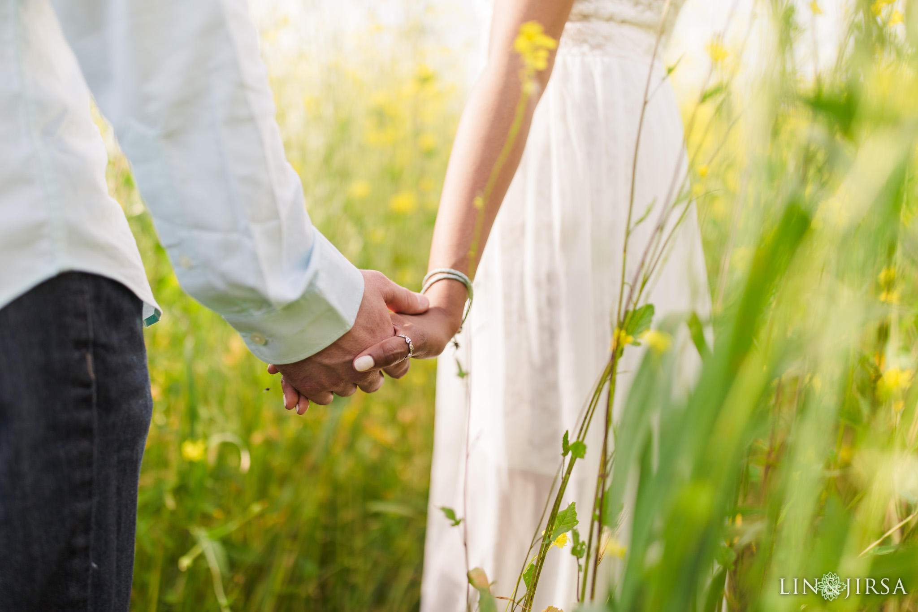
Length of the straight line joining the shirt cuff at (x=308, y=311) and the stacked bracelet at (x=451, y=276)?
A: 12.7cm B: 20.0cm C: 8.0cm
B
The stacked bracelet at (x=451, y=276) is how far from the camera?
A: 43.1cm B: 24.9cm C: 129.5cm D: 74.7cm
D
What is the depth value of the shirt cuff at (x=308, y=311)?
A: 58.1cm B: 28.0cm
A
What's the z-distance of pixel (x=599, y=301) from the camera?
A: 84.8cm B: 19.5cm C: 40.7cm D: 176.7cm
A
If I'm looking through this camera, how far away is pixel (x=4, y=189)?
A: 30.1cm B: 46.8cm
B
Could you tell me how far apart pixel (x=599, y=301) and pixel (x=4, y=189) really are?
A: 118.8cm B: 58.3cm C: 493.9cm D: 242.3cm
B
distance camera pixel (x=543, y=205)
A: 39.8cm B: 86.4cm C: 407.8cm D: 187.7cm
B
what is distance of pixel (x=556, y=327) to the camera
A: 166.1cm B: 85.5cm C: 322.4cm D: 44.0cm
B
